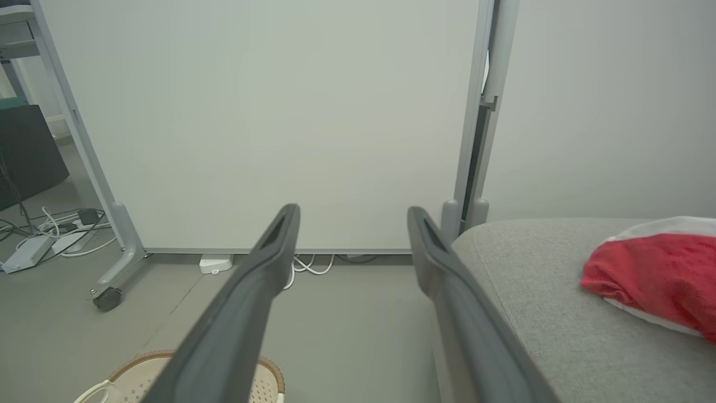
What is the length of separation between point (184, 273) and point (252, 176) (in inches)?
16.83

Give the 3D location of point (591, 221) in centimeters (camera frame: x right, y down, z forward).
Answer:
(37.1, 3.5, 41.9)

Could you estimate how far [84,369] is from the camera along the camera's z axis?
58.2 cm

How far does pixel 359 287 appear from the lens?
0.789 m

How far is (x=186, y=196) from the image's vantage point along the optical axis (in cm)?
76.6

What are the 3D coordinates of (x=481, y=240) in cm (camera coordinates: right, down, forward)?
(18.9, 6.2, 40.9)

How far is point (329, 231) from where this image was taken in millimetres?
797

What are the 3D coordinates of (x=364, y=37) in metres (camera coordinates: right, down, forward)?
(0.017, -0.340, 0.568)

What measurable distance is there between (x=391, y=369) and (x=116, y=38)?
0.952 meters

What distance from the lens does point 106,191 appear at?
2.535ft

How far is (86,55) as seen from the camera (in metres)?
0.605

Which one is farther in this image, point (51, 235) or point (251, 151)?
point (51, 235)

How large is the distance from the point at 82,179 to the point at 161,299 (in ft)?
5.209

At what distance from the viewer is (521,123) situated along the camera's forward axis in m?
0.632

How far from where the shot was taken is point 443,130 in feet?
2.129

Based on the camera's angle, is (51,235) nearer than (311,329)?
No

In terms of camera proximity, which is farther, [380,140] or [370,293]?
[370,293]

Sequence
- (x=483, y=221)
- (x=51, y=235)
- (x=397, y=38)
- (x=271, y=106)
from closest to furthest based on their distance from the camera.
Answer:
(x=397, y=38)
(x=271, y=106)
(x=483, y=221)
(x=51, y=235)

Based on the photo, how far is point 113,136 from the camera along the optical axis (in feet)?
2.275

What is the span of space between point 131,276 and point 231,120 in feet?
2.083

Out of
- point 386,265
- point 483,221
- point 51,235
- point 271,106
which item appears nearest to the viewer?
point 271,106

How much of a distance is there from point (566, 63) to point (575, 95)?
0.076 meters

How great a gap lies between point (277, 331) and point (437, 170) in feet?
1.856
